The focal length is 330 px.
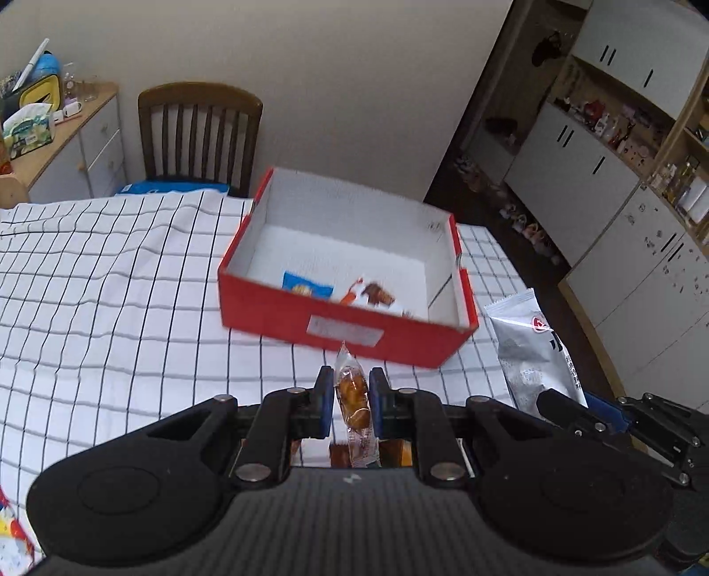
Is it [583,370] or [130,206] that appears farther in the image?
[583,370]

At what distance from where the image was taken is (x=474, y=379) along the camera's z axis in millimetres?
430

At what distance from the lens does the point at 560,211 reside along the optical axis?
191.7 cm

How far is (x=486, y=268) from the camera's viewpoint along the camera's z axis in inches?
23.58

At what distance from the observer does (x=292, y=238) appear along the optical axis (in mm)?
506

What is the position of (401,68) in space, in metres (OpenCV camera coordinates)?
(0.178, -0.791, 0.947)

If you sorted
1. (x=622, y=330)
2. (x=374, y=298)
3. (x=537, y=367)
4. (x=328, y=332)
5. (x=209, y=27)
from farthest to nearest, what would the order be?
(x=622, y=330)
(x=209, y=27)
(x=374, y=298)
(x=328, y=332)
(x=537, y=367)

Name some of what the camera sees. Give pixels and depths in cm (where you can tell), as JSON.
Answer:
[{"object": "blue packet", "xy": [306, 289]}, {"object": "white-and-brown packet", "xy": [375, 296], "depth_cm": 43.8}, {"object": "small clear-wrapped orange-brown snack", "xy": [353, 397]}]

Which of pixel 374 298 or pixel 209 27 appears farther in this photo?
pixel 209 27

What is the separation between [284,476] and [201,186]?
114.5 cm

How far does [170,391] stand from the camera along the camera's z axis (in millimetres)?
316

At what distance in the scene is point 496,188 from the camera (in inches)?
95.88

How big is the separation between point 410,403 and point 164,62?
3.855 ft

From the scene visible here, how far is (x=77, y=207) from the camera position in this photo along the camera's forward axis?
42.7cm

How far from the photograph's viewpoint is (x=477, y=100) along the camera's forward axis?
2.52m

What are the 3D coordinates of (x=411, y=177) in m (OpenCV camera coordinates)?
(0.264, -0.513, 1.360)

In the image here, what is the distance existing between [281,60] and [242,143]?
1.024ft

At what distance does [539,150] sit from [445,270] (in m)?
2.26
